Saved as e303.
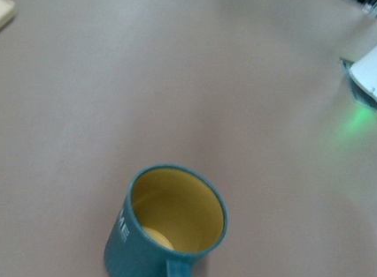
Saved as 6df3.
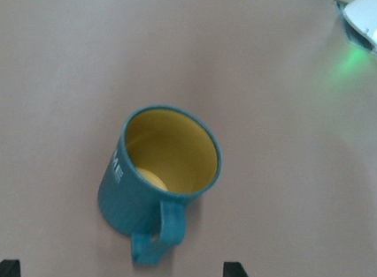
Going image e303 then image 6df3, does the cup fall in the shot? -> No
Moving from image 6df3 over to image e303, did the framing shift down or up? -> Up
